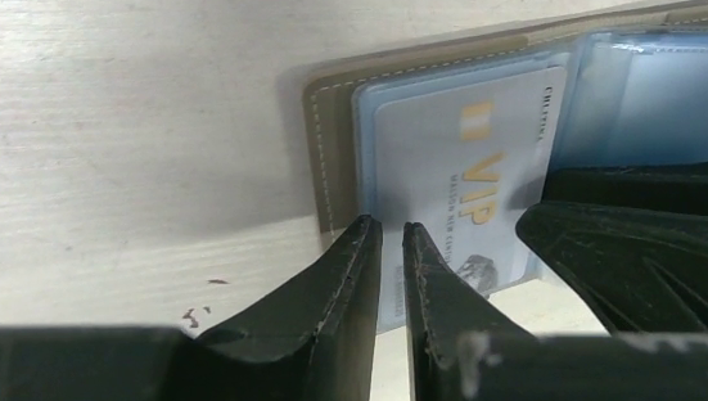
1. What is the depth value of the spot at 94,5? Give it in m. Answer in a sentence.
From where the picture was taken, the spot at 94,5 is about 0.108 m away.
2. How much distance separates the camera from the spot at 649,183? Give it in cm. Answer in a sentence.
The z-distance from the camera to the spot at 649,183 is 15.2 cm.
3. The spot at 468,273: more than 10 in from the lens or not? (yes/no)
no
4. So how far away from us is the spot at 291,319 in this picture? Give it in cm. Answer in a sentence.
From where the picture was taken, the spot at 291,319 is about 8.3 cm away.
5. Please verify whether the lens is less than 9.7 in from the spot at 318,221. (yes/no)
yes
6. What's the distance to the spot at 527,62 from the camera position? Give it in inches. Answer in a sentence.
The spot at 527,62 has a depth from the camera of 5.3 in.
